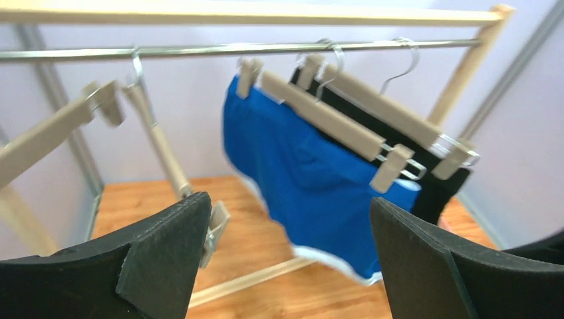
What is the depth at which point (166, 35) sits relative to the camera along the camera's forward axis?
569 mm

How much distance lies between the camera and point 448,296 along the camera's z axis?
7.3 centimetres

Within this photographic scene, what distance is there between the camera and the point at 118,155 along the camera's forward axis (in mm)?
746

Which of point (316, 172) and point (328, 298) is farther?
point (328, 298)

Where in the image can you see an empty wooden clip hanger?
(47,136)

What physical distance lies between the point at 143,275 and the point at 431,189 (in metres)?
0.395

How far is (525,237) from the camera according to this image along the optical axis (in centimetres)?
86.7

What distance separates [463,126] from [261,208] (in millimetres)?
779

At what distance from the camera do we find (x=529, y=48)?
80.9cm

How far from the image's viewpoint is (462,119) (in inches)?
38.81

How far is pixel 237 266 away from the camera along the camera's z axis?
0.685m

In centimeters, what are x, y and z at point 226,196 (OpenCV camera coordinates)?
(-17.5, 9.8, 83.0)

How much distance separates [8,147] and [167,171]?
0.120 metres

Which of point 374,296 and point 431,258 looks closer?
point 431,258

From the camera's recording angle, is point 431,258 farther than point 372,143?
No

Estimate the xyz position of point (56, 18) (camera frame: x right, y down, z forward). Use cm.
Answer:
(-16.1, -10.1, 19.9)

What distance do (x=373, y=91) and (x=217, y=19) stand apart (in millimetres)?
233

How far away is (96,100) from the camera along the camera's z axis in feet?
0.984
